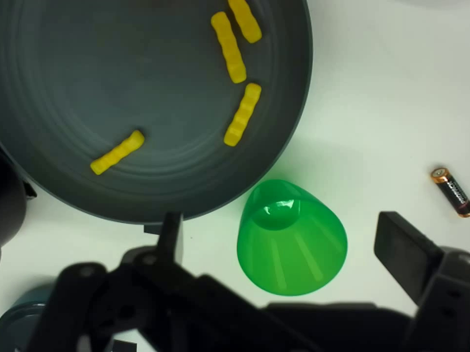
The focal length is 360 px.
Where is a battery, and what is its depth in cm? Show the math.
Location: (453, 191)
Edges: (435, 168), (469, 216)
Size in pixels = sqrt((469 - 435)^2 + (216 - 168)^2) = 59 px
Actual size: about 5.2 cm
Distance from the camera = focal length * actual size / size in pixels = 360 * 5.2 / 59 = 31.7 cm
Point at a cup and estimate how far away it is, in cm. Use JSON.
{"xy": [292, 244], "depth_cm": 29.9}
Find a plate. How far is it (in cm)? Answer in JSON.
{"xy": [168, 73], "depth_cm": 28.4}
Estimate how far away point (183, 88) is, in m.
0.288
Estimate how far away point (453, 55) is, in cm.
27.7
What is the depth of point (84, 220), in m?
0.336
